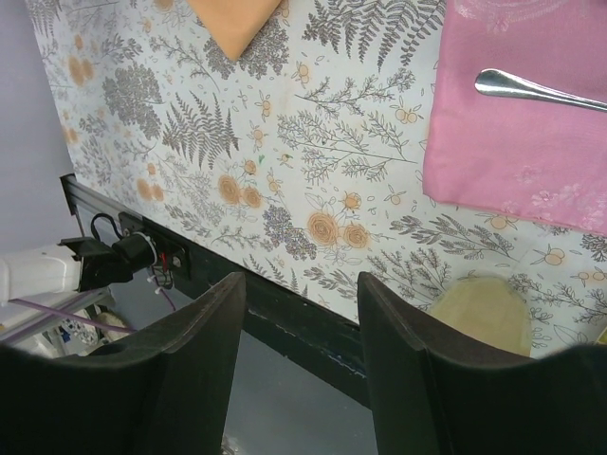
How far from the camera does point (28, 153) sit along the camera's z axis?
73.6 centimetres

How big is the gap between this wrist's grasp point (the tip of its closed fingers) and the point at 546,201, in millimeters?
214

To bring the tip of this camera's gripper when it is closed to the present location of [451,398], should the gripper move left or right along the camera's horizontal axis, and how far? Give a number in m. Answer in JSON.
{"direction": "right", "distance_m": 0.023}

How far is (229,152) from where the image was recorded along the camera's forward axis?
458mm

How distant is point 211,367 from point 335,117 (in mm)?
299

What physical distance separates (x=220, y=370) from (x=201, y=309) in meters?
0.019

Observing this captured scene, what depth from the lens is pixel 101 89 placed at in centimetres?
58.0

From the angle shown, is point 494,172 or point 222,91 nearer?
point 494,172

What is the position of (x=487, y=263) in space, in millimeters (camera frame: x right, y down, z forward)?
(158, 28, 319)

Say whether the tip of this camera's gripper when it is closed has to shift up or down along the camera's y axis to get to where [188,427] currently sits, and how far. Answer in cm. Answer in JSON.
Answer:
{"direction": "down", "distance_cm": 2.2}

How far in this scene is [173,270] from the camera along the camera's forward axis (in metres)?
0.661

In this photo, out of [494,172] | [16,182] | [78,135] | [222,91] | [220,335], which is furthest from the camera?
[16,182]

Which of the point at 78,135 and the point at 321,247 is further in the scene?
the point at 78,135

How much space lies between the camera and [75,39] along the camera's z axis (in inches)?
22.37

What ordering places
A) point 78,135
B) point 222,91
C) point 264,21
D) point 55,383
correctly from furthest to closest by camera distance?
point 78,135, point 222,91, point 264,21, point 55,383

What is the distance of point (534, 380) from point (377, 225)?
336 mm

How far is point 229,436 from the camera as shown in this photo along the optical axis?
0.826 metres

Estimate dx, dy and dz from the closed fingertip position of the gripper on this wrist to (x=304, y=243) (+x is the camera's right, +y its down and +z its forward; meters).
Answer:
(0.003, -0.006, 0.293)

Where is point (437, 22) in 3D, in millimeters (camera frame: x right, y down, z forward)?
(98, -153, 270)

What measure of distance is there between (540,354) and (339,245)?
0.692ft

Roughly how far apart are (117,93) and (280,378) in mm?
509

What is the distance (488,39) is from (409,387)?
260 mm

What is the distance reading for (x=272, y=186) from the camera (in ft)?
1.433

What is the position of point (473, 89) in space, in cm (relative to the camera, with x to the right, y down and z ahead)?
(12.3, -10.3, 26.8)

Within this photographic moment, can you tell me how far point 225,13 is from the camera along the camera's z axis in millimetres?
373

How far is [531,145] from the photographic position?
261 millimetres

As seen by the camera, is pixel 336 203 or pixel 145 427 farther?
pixel 336 203
